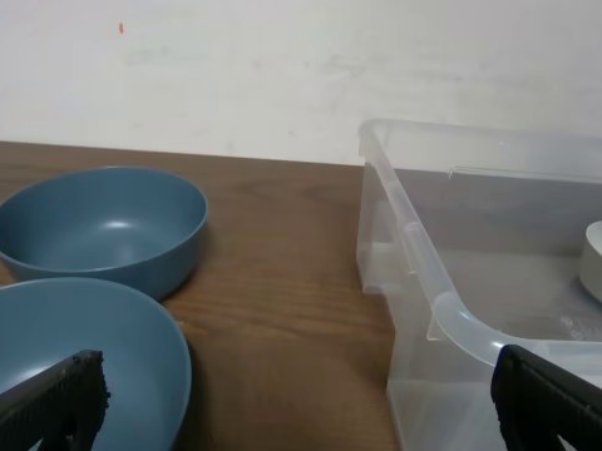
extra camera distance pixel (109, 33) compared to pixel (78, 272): 25.7 cm
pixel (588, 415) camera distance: 6.6 cm
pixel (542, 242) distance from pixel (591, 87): 27.7 cm
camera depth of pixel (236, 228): 44.5 cm
